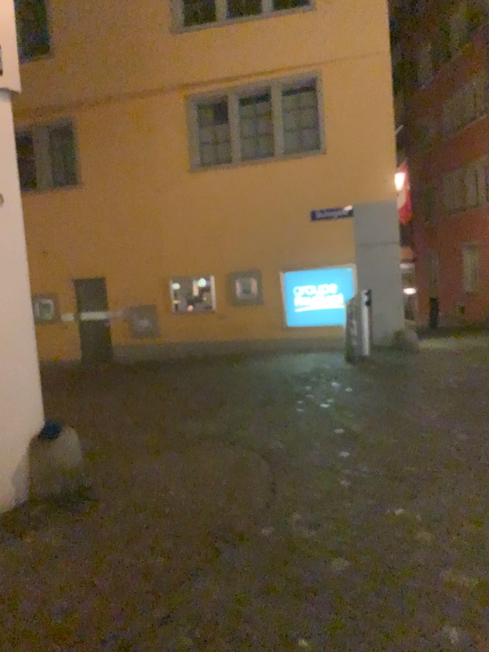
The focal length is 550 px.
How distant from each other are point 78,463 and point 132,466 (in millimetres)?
552

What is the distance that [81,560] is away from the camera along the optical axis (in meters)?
3.19

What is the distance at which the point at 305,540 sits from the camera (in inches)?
127

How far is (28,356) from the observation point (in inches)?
162

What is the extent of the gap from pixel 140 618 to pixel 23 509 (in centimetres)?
165

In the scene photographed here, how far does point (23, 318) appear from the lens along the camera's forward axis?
4074 mm

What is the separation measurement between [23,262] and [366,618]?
127 inches

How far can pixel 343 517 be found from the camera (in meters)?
3.48

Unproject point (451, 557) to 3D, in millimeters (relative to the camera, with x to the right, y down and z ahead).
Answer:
(1087, 1253, 2887)

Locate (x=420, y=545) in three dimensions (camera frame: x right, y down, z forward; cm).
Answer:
(98, 125, 304)

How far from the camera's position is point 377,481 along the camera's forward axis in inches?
158

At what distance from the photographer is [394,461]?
14.4 feet

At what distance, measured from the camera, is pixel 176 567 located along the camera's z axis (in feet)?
9.98

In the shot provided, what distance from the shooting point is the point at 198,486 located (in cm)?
418

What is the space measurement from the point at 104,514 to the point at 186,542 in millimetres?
745

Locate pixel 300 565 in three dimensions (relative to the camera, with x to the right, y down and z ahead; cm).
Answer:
(31, 132, 294)
